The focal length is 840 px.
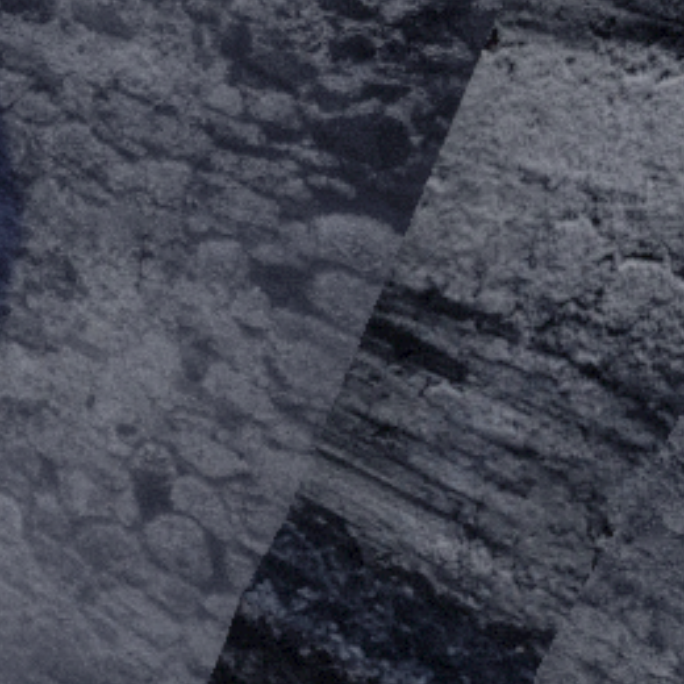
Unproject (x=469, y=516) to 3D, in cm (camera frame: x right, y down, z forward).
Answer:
(25, 37, 198)

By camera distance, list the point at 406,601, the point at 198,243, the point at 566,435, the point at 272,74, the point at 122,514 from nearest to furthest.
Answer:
the point at 566,435 → the point at 406,601 → the point at 272,74 → the point at 198,243 → the point at 122,514

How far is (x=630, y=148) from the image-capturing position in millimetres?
1760

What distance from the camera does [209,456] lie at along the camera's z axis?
10.9 feet

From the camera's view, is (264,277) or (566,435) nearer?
(566,435)

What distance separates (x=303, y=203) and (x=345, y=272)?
0.94 feet

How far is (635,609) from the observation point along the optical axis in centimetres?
305

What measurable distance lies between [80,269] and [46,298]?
22 cm

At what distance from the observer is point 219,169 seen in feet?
10.2

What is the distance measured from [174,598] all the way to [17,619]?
844 mm

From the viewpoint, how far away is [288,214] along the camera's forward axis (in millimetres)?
3067

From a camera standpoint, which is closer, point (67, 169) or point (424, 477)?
point (424, 477)

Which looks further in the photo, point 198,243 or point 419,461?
point 198,243

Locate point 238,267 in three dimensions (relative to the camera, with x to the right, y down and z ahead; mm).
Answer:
(-403, -286, 3152)

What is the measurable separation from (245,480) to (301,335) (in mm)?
621

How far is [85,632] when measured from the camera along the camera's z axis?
3.64 m

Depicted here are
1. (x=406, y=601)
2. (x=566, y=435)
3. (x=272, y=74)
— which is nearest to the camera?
(x=566, y=435)

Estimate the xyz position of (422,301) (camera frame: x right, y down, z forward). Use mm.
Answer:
(156, -95, 1912)

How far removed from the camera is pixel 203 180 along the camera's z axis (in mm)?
3119

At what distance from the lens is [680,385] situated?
1.83 m

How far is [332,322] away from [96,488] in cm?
127

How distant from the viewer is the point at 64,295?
3.36 m

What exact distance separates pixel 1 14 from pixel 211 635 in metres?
2.69
